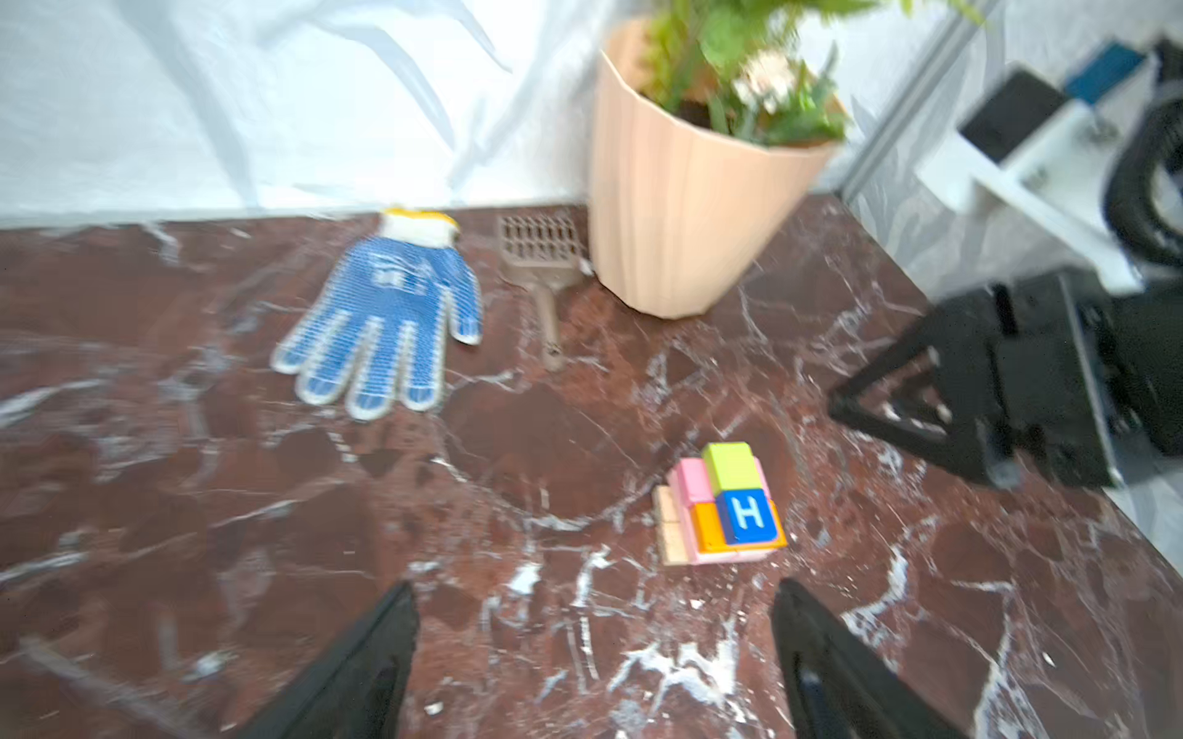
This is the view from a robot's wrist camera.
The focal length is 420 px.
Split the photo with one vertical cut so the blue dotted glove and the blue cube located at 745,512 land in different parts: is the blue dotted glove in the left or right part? left
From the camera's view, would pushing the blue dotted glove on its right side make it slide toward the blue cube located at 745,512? no
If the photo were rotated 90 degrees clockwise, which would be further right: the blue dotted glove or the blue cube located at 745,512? the blue dotted glove
